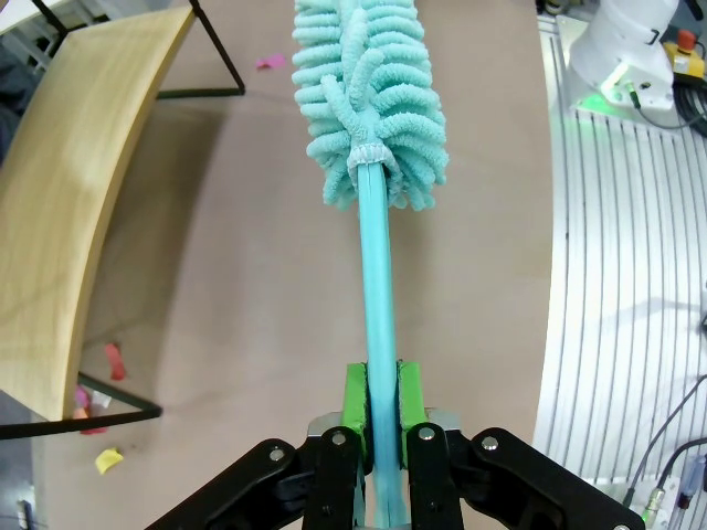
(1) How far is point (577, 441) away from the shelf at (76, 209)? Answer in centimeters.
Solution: Around 64.4 centimeters.
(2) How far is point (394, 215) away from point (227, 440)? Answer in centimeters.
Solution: Around 29.7 centimeters.
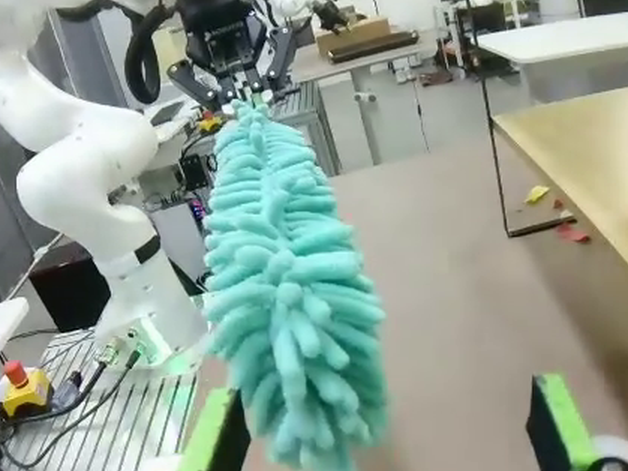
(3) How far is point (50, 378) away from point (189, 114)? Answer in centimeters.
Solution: Around 184.2 centimeters.
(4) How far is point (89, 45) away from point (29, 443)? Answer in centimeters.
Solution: Around 530.9 centimeters.
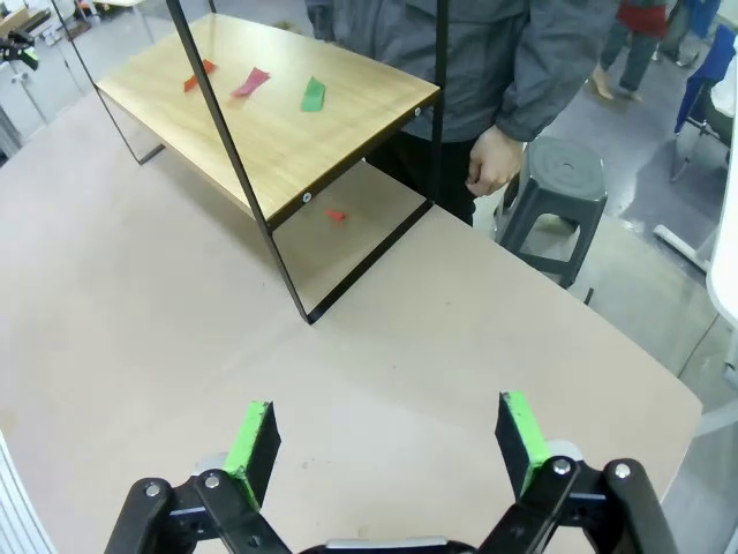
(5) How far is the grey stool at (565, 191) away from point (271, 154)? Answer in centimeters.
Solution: Around 97.3 centimeters.
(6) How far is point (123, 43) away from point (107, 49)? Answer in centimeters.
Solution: Around 18.8 centimeters.
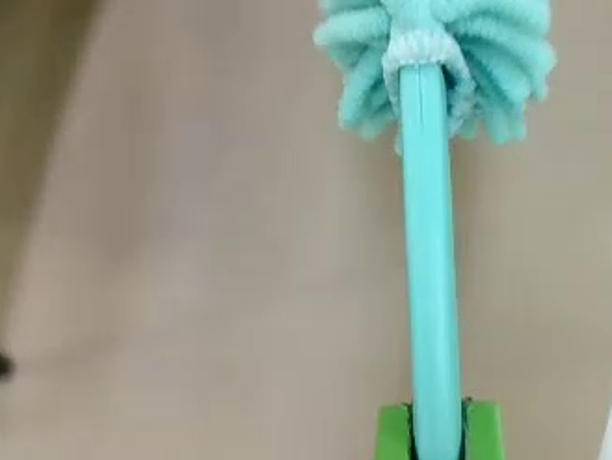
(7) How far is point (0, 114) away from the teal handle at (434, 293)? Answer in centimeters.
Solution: Around 42.4 centimeters.
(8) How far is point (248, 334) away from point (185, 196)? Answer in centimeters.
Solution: Around 9.7 centimeters.
